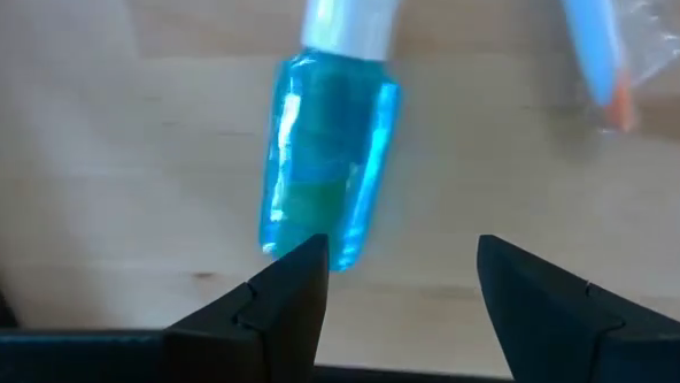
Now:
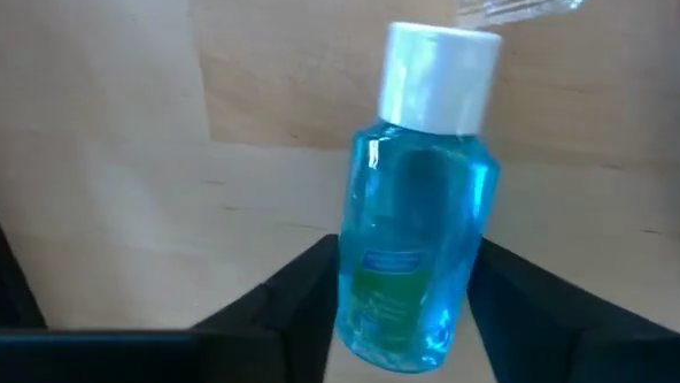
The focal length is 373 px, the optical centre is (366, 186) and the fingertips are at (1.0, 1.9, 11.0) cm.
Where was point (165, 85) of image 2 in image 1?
[92, 4]
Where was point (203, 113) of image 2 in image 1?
[129, 28]
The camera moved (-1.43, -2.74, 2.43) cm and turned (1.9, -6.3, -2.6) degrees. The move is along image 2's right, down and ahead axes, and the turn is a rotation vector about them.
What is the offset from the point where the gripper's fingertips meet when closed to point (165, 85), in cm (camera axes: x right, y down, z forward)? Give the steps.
Match in image 1: (92, 4)
Lens distortion: small
With the camera's turn undone = (92, 4) rotated by (-1.9, 6.3, 2.6) degrees = (161, 20)
Disparity in y = 20 - 85 = -65 px
Pixels from centre = 20 - 186 = -166 px
Depth = (focal length * move down - pixels from centre * move ahead) / disparity = (373 * (-2.74) - (-166) * 2.43) / (-65) = (-1022.02 - (-403.38)) / (-65) = -618.64 / (-65) = 9.5 cm
Right of the camera = (x - centre x) * depth / focal length = (165 - 366) * 9.5 / 373 = -5.1 cm
Down from the camera = (y - centre y) * depth / focal length = (85 - 186) * 9.5 / 373 = -2.6 cm
Offset = (right, down, depth) - fingertips = (-5.1, -2.6, 9.5) - (1.0, 1.9, 11.0) = (-6.1, -4.5, -1.5) cm
Would closing now pinch that exact spot? no
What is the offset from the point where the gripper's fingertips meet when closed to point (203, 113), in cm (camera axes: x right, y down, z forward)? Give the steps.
Match in image 1: (129, 28)
Lens distortion: small
With the camera's turn undone = (129, 28) rotated by (-1.9, 6.3, 2.6) degrees = (192, 42)
Disparity in y = 42 - 113 = -71 px
Pixels from centre = 42 - 186 = -144 px
Depth = (focal length * move down - pixels from centre * move ahead) / disparity = (373 * (-2.74) - (-144) * 2.43) / (-71) = (-1022.02 - (-349.92)) / (-71) = -672.1 / (-71) = 9.5 cm
Right of the camera = (x - centre x) * depth / focal length = (203 - 366) * 9.5 / 373 = -4.2 cm
Down from the camera = (y - centre y) * depth / focal length = (113 - 186) * 9.5 / 373 = -1.9 cm
Offset = (right, down, depth) - fingertips = (-4.2, -1.9, 9.5) - (1.0, 1.9, 11.0) = (-5.2, -3.8, -1.5) cm
Would closing now pinch that exact spot? no
